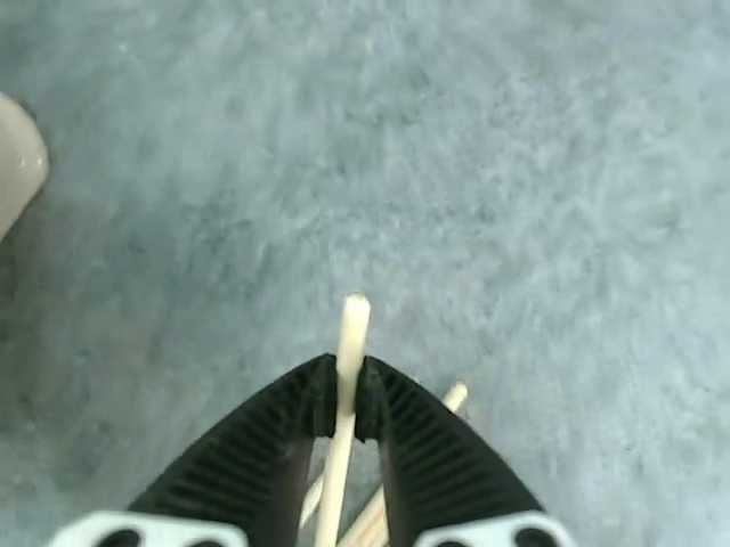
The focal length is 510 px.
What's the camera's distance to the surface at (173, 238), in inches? Roughly 7 in.
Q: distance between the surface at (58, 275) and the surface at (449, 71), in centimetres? About 14 cm.
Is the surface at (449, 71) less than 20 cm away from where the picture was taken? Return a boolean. true
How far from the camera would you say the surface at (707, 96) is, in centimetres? The camera is 14 cm from the surface at (707, 96).
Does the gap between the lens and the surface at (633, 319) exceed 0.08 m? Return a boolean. true
